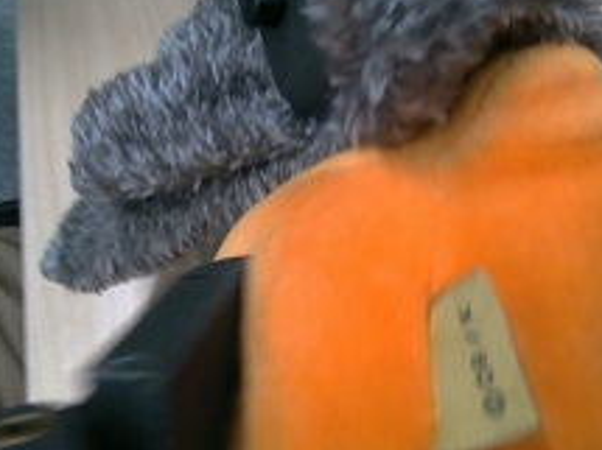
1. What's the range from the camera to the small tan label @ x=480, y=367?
Around 70 millimetres
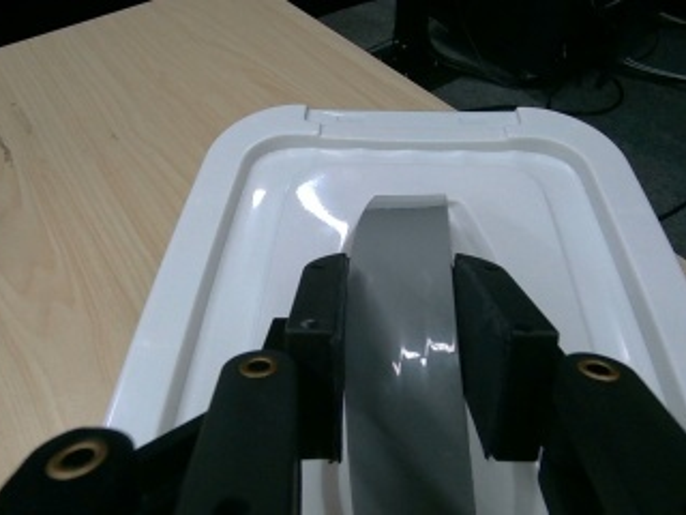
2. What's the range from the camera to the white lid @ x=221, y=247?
Around 164 millimetres
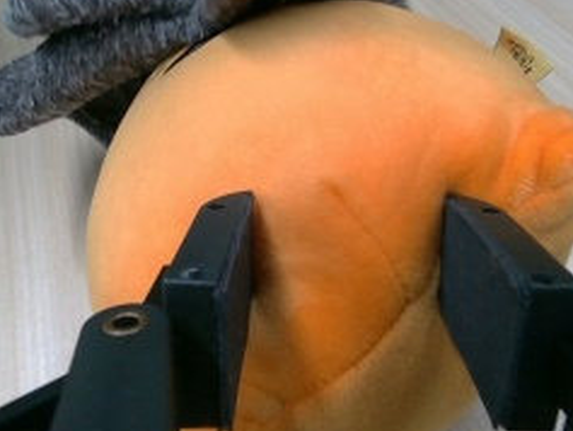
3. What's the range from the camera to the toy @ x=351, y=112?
Around 115 millimetres
